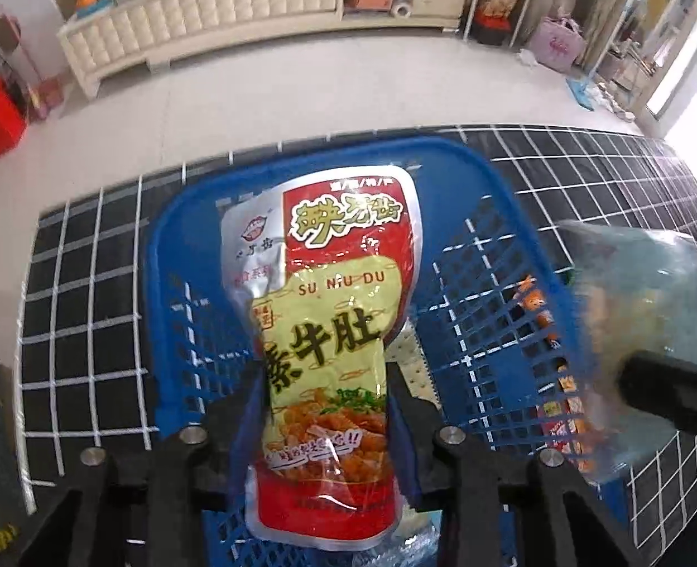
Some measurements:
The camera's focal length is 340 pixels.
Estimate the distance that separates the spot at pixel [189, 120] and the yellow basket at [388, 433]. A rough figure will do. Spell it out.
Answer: not in frame
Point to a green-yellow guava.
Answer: not in this picture
